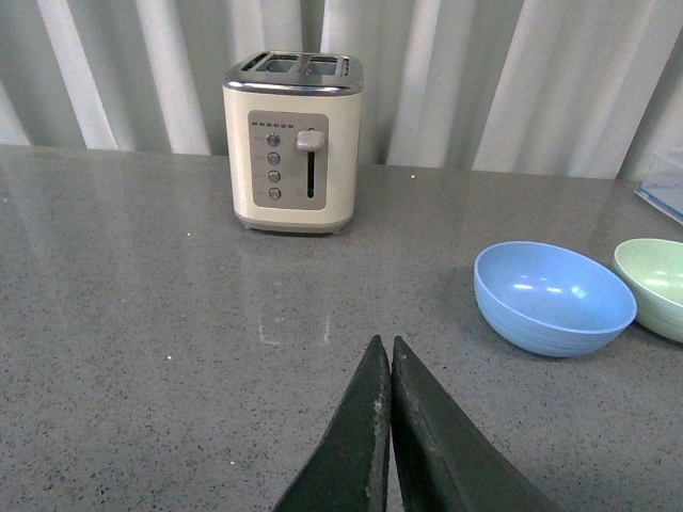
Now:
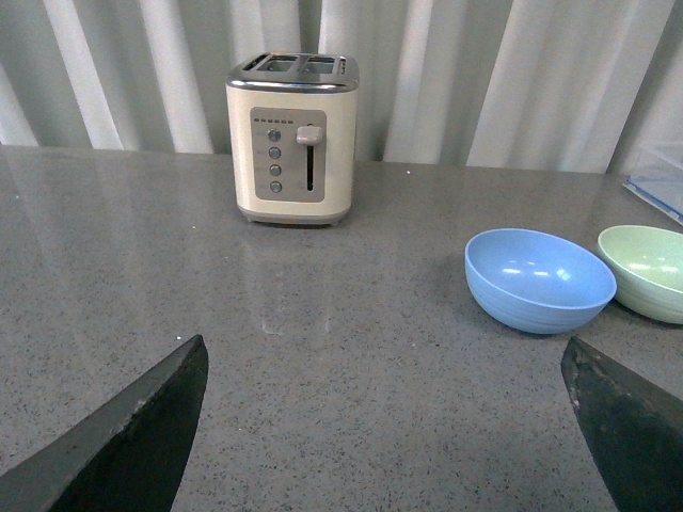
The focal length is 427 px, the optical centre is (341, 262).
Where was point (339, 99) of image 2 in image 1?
[342, 103]
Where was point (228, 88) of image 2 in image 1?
[226, 89]
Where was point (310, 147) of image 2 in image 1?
[310, 153]
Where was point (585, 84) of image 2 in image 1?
[596, 87]
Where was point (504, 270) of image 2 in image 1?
[514, 286]
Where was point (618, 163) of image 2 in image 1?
[629, 169]
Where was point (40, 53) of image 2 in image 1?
[31, 49]
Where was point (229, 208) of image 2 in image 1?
[226, 214]
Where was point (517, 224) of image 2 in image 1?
[525, 233]
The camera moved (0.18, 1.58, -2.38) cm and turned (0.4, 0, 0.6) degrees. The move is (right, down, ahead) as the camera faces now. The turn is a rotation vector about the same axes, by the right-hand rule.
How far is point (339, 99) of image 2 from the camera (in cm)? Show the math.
In image 1: (342, 103)
Lens distortion: small
Without the rotation = (342, 103) rotated by (-0.4, 0, -0.6) degrees = (340, 106)
Disparity in y = 106 - 99 = 7 px, too small to triangulate
Estimated depth ≈ 45.8 cm
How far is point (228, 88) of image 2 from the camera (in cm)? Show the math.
In image 1: (226, 89)
Lens distortion: small
Without the rotation = (226, 89) rotated by (-0.4, 0, -0.6) degrees = (225, 94)
Disparity in y = 94 - 88 = 6 px, too small to triangulate
Estimated depth ≈ 46.1 cm
